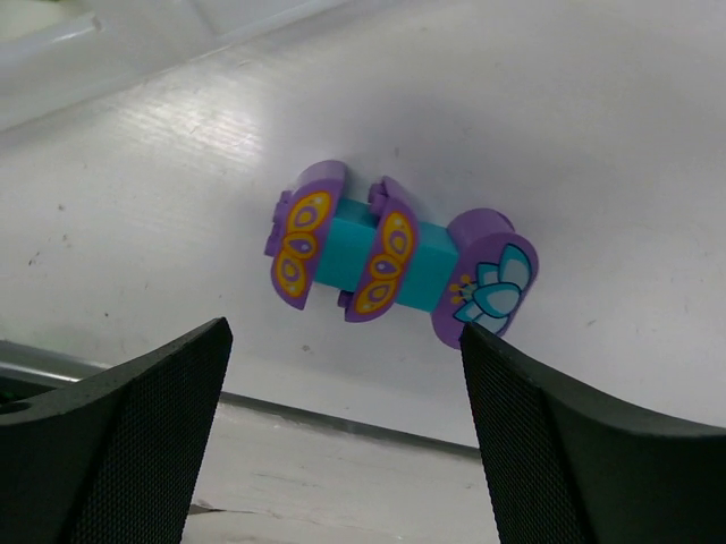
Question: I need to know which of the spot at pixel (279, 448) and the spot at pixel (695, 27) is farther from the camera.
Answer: spot at pixel (279, 448)

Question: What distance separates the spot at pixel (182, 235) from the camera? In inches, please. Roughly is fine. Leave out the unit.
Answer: 9

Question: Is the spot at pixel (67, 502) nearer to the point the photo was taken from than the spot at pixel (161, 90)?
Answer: Yes.

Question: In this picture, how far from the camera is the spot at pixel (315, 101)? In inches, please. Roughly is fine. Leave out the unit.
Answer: 8

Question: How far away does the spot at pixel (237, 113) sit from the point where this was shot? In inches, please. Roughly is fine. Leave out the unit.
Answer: 8

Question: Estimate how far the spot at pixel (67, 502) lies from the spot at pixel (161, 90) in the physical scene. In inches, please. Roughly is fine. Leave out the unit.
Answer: 7

